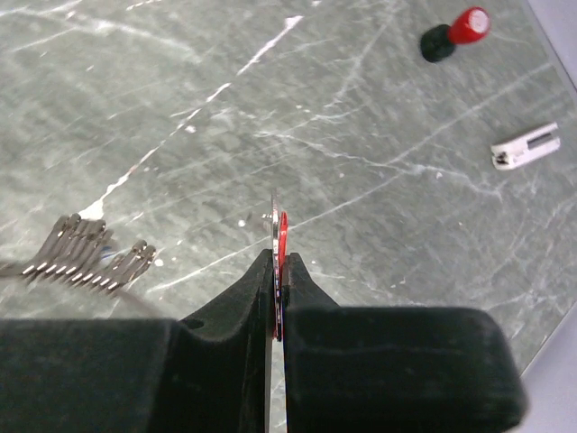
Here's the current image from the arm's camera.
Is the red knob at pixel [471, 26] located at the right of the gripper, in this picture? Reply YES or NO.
YES
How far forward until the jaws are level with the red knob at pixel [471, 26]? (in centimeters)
Approximately 30.9 centimeters.
